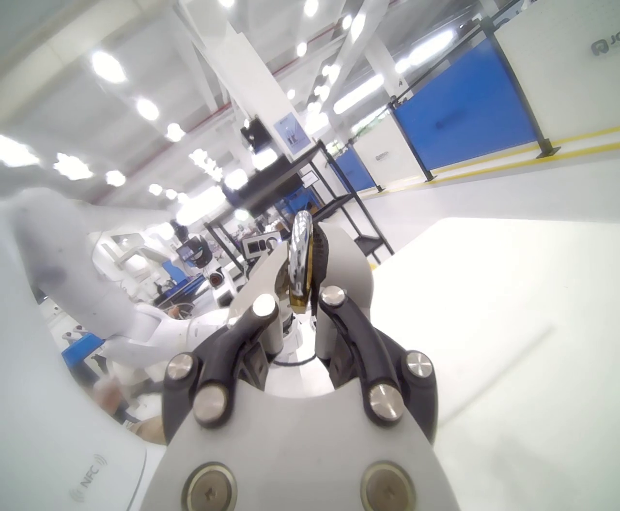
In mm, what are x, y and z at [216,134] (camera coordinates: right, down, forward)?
(-2040, -2507, 5142)

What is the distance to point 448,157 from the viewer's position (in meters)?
2.798

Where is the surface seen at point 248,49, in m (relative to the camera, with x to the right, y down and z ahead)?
(-0.822, -2.715, 3.082)

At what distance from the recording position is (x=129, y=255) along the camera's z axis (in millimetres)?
4630

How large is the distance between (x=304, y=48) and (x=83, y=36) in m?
3.665

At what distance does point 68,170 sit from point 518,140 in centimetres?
639.8

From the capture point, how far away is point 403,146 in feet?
10.716

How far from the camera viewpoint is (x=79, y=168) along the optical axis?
3.932 m

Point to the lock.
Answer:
[296, 294]

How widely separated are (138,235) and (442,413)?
644.3 cm

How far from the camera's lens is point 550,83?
150.7 centimetres

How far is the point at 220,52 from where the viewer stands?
2.988 m

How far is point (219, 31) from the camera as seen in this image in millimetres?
2803

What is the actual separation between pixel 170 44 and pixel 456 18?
525.8 cm

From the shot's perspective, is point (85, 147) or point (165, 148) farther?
point (165, 148)

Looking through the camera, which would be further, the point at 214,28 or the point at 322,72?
the point at 322,72

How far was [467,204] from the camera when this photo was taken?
2.081m

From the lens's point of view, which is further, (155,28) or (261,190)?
(155,28)
